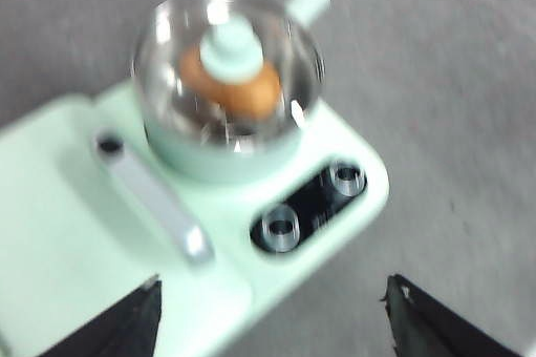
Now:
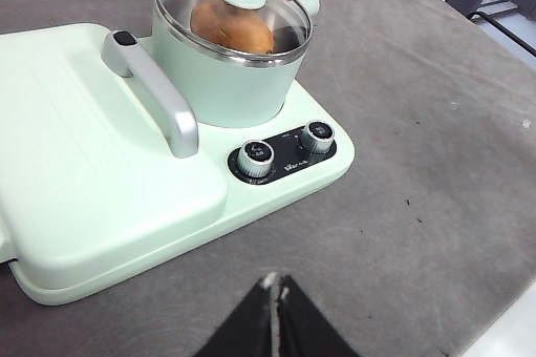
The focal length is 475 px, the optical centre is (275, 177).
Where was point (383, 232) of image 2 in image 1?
[426, 255]
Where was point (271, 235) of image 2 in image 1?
[307, 289]
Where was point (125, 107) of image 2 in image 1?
[129, 215]
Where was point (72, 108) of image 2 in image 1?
[74, 234]
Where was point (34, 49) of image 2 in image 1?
[17, 160]
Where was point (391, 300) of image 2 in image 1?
hidden
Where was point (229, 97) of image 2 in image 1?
[238, 171]
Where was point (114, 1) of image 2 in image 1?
[92, 6]
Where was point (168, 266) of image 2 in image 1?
hidden
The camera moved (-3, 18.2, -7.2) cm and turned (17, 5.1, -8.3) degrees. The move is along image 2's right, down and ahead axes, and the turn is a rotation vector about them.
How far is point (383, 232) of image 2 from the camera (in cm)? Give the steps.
Same point in image 1: (426, 255)
Lens distortion: small
Without the rotation = (426, 255) rotated by (-17, -5.1, 8.3) degrees = (369, 428)
Shift in y = 428 − 232 = 196 px
Pixels from centre = 428 − 177 = 251 px
Depth = (focal length × move down − pixels from centre × move ahead) ÷ shift = (475 × 18.2 − 251 × (-7.2)) ÷ 196 = (8645 − (-1807.2)) ÷ 196 = 10452.2 ÷ 196 = 53.3 cm
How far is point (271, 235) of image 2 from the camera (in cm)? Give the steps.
Same point in image 1: (307, 289)
Lens distortion: small
Without the rotation = (307, 289) rotated by (-17, -5.1, 8.3) degrees = (236, 454)
Shift in y = 454 − 235 = 219 px
Pixels from centre = 454 − 177 = 277 px
Depth = (focal length × move down − pixels from centre × move ahead) ÷ shift = (475 × 18.2 − 277 × (-7.2)) ÷ 219 = (8645 − (-1994.4)) ÷ 219 = 10639.4 ÷ 219 = 48.6 cm
